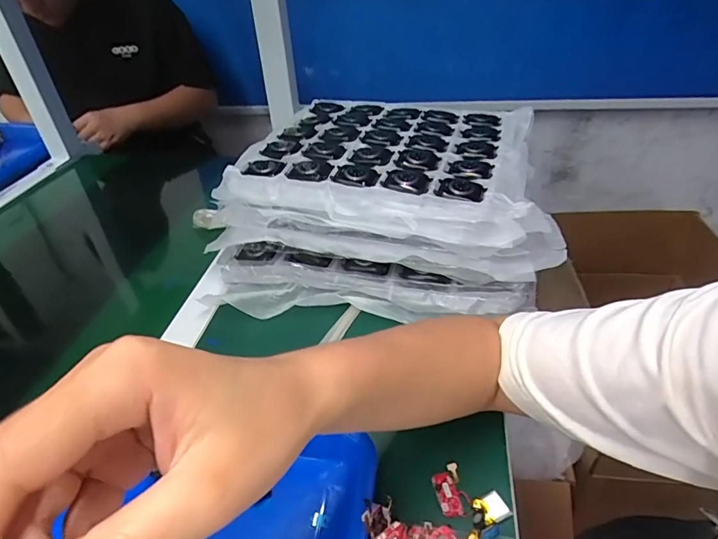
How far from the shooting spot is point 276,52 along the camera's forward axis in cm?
64.1

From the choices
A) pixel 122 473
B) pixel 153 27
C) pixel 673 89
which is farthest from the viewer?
pixel 153 27

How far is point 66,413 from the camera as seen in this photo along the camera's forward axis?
4.69 inches

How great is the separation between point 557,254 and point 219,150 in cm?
103.4

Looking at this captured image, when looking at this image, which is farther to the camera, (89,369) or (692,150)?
(692,150)

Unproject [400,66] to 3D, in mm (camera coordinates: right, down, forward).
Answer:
(93, -456, 1024)

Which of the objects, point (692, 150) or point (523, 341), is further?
point (692, 150)

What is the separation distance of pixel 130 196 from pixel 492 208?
3.111ft

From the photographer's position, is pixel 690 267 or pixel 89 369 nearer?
pixel 89 369

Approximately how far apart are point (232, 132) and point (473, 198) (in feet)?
3.001

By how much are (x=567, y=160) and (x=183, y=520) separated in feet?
3.568

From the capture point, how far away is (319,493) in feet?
1.022

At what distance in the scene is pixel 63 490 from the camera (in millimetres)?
147

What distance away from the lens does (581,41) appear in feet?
2.412

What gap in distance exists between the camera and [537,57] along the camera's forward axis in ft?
2.499

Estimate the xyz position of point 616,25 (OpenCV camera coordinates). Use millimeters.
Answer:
(393, -372, 695)

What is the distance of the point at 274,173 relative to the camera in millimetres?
483

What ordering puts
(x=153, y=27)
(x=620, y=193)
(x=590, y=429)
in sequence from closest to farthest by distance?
(x=590, y=429), (x=153, y=27), (x=620, y=193)

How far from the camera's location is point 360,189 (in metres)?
0.443

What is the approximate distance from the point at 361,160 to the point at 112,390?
389 mm

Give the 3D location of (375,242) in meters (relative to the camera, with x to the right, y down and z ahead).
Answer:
(0.016, -0.027, 0.444)

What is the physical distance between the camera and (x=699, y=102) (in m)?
0.819

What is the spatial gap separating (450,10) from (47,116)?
68.0 centimetres
